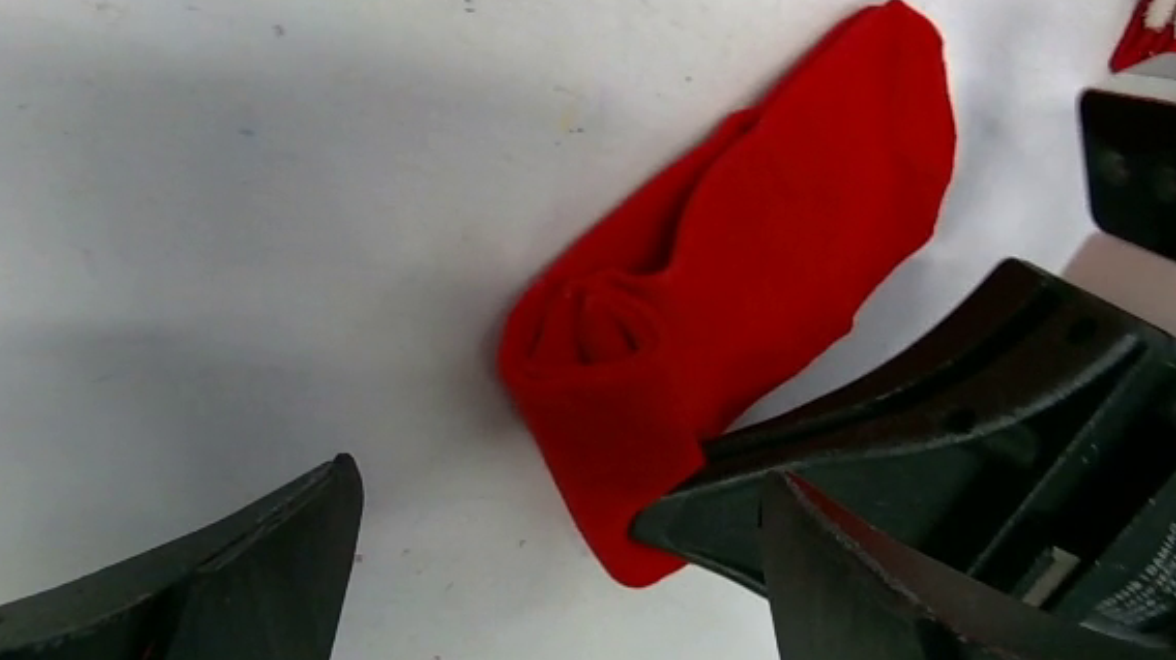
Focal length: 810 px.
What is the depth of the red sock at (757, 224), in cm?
21.3
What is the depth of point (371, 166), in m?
0.149
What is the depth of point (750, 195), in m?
0.201
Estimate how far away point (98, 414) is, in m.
0.136
